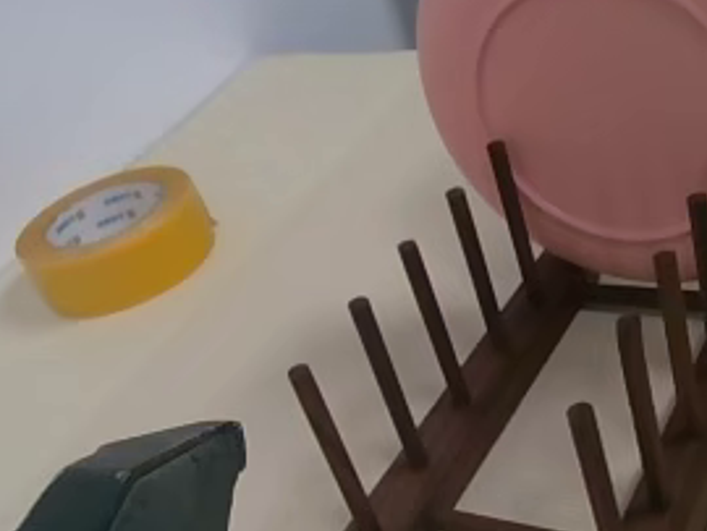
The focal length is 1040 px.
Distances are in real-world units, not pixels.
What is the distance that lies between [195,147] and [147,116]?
49 mm

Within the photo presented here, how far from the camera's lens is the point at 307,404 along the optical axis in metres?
0.320

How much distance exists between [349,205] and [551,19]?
26.1 centimetres

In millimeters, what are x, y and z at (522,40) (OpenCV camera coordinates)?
(61, -81, 376)

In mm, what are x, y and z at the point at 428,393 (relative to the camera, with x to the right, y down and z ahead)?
(32, 55, 434)

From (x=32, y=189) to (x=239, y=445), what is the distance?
0.625 m

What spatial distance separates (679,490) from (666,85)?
0.463ft

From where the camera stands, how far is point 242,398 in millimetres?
479

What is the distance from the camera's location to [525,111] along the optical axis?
0.391 metres

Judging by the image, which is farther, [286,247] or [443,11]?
[286,247]

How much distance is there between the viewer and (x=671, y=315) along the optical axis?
322mm

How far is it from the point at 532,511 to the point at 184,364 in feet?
0.721

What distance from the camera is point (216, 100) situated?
0.816 meters

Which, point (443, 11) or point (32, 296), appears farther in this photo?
point (32, 296)

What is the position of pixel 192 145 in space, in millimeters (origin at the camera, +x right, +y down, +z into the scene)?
(-110, -83, 754)

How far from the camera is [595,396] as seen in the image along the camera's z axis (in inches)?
15.80

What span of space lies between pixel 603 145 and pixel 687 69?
0.148 ft

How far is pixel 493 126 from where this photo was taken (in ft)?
1.319

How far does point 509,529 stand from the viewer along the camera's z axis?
1.121 ft

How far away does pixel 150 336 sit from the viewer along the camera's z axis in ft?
1.817
